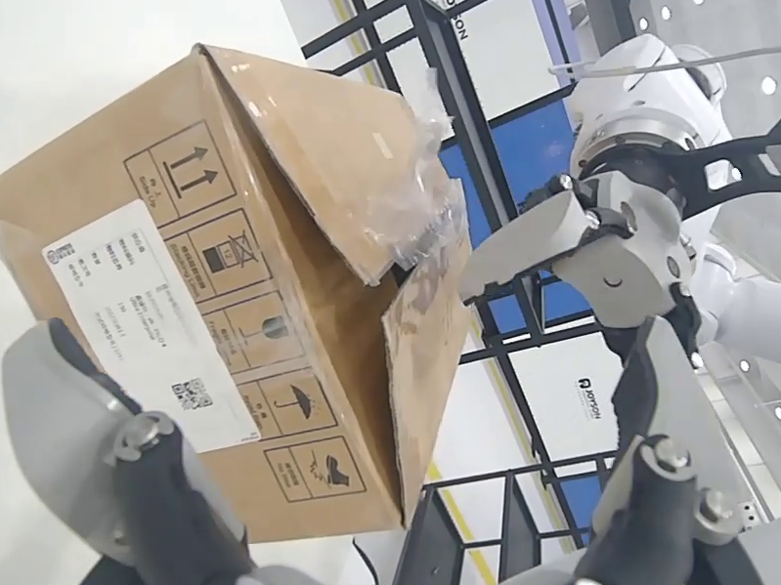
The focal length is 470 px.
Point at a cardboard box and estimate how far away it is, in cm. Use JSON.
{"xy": [208, 224], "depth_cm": 19.6}
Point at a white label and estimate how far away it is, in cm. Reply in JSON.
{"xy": [125, 292], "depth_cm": 21.8}
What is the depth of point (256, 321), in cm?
20.6
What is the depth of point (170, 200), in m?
0.196
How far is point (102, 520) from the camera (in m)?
0.079
